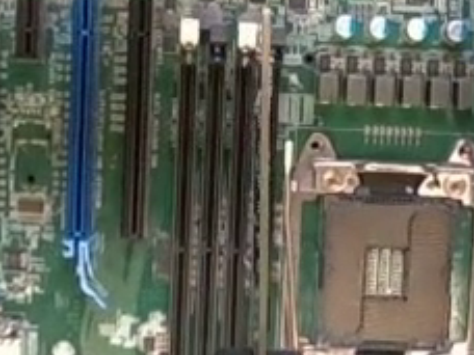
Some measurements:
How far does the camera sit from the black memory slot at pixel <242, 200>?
30.5cm
